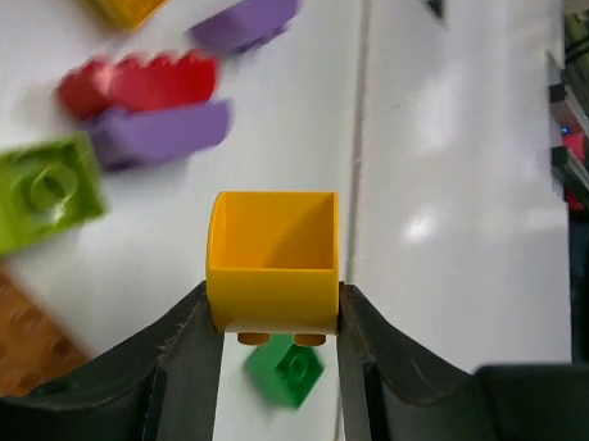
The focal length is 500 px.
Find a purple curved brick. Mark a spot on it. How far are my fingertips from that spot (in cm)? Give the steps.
Where the fingertips would meet: pixel (279, 296), depth: about 14.9 cm
Purple curved brick: pixel (248, 24), depth: about 24.5 cm
Forward = object depth - fingertip depth = 24.5 - 14.9 = 9.6 cm
Right of the fingertips: about -2.0 cm
Down from the fingertips: about -12.1 cm
Total distance = sqrt(forward^2 + right^2 + down^2) = sqrt(9.6^2 + (-2.0)^2 + (-12.1)^2) = 15.6 cm
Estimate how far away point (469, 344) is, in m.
0.48
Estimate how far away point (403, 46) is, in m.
0.43
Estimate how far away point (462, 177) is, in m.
0.51
